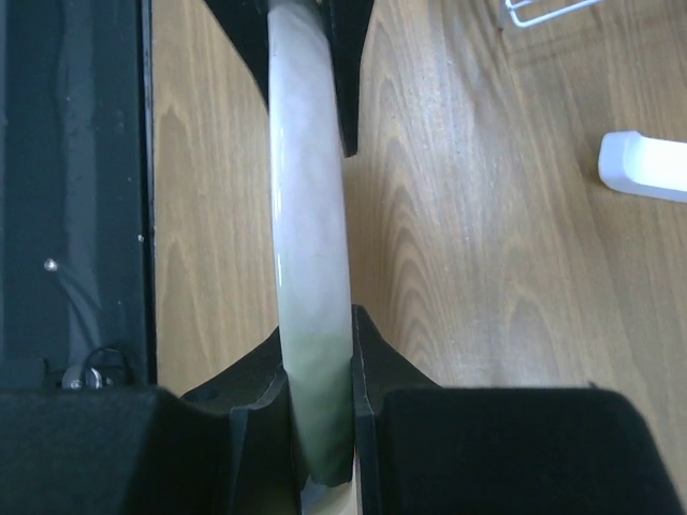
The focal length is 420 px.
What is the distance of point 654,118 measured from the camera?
266 mm

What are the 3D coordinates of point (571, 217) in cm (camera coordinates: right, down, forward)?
(14.4, -2.7, 26.7)

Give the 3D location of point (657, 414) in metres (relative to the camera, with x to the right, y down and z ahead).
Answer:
(0.183, 0.091, 0.245)

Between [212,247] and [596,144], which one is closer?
[596,144]

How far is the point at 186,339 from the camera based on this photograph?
0.304 meters

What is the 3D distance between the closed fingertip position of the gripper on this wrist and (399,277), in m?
0.140

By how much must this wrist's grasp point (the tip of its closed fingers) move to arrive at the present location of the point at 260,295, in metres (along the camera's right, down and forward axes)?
(-0.055, 0.006, 0.149)

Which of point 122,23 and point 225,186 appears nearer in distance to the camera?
point 225,186

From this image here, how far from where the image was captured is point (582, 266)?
0.862ft

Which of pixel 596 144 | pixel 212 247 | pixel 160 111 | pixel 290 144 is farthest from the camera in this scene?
pixel 160 111

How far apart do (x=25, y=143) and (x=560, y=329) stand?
0.435 m

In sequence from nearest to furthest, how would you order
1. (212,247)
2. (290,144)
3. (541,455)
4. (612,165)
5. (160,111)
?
(541,455) < (290,144) < (612,165) < (212,247) < (160,111)

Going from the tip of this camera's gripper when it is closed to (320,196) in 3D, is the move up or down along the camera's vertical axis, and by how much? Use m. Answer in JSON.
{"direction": "up", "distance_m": 0.033}

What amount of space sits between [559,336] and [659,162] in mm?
117

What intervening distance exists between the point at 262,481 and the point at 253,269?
0.807ft

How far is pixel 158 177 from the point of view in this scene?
324mm

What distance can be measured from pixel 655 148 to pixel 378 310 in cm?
19.2

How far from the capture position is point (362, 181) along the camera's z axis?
0.968ft

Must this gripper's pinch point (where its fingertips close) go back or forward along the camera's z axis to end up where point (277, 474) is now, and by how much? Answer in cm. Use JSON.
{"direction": "back", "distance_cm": 7.7}

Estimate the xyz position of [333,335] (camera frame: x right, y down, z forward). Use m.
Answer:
(-0.003, 0.016, 0.090)

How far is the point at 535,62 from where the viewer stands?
11.17 inches

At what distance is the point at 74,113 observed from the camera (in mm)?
345

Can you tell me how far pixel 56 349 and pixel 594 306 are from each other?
38.2 cm

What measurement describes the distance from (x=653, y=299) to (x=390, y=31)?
25.1 centimetres

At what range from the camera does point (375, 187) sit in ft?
0.961

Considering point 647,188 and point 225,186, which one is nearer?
point 647,188

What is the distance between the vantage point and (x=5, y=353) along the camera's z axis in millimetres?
325
